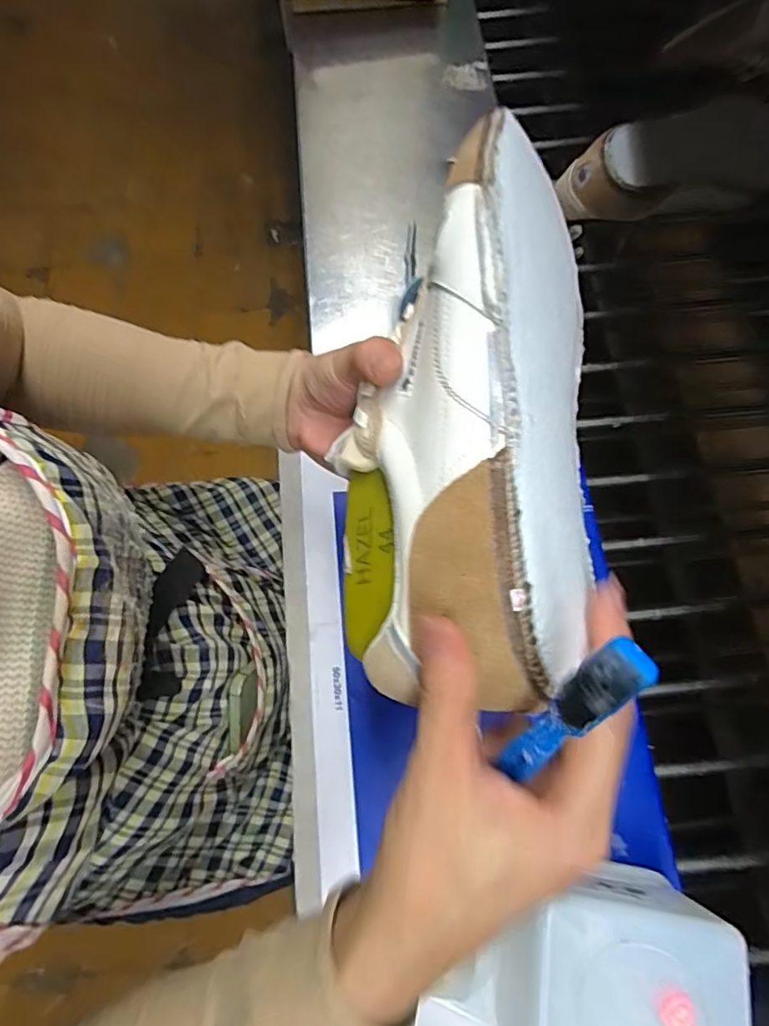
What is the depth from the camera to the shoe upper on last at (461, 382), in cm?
24.3
